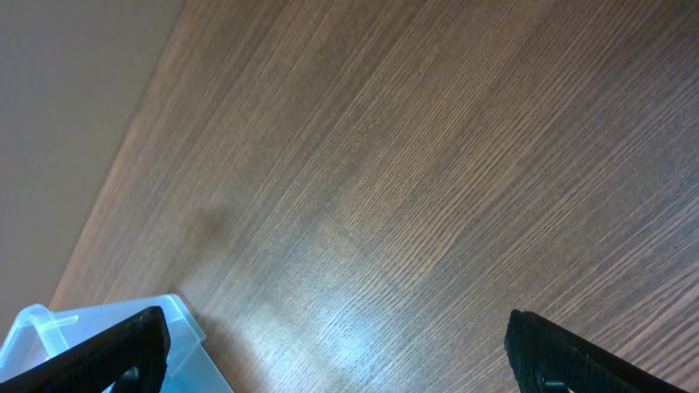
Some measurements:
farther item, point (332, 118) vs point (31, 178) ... point (31, 178)
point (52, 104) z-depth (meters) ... 0.387
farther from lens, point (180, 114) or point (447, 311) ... point (180, 114)
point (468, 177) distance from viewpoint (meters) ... 0.269
